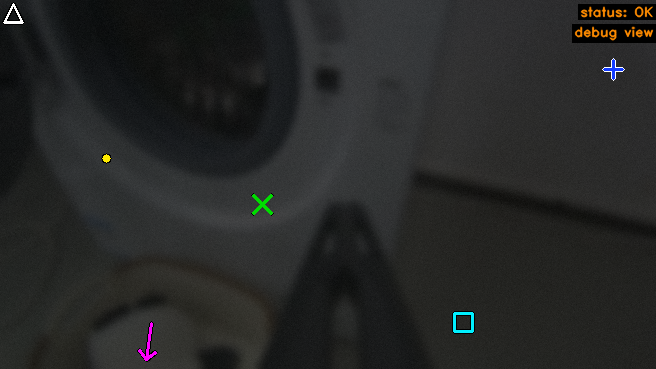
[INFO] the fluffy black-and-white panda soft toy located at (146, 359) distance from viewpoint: 44.8 centimeters.
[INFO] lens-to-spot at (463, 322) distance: 62.6 centimeters.
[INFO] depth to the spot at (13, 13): 42.9 centimeters.
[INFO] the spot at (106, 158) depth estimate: 54.6 centimeters.
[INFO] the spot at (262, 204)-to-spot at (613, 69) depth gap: 17.5 centimeters.
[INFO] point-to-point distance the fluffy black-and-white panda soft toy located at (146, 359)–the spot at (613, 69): 99.4 centimeters.
